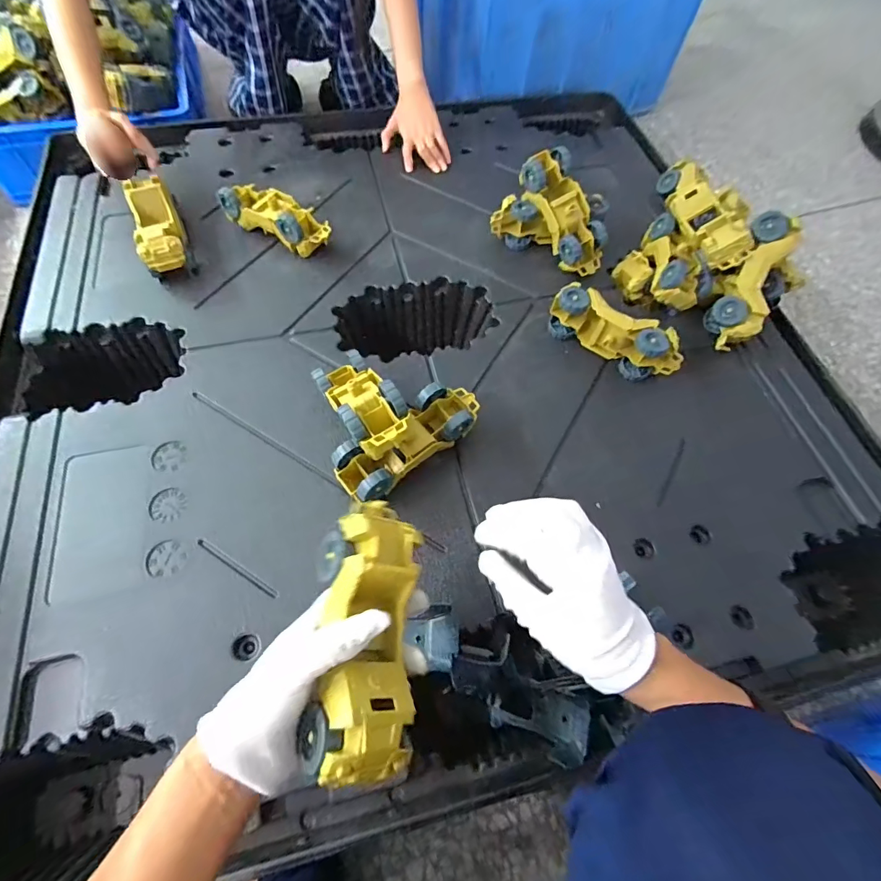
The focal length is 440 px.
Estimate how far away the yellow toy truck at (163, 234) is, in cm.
63.6
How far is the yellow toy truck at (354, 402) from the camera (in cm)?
47.3
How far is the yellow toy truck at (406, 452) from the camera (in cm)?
50.0
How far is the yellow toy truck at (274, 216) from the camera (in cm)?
65.8
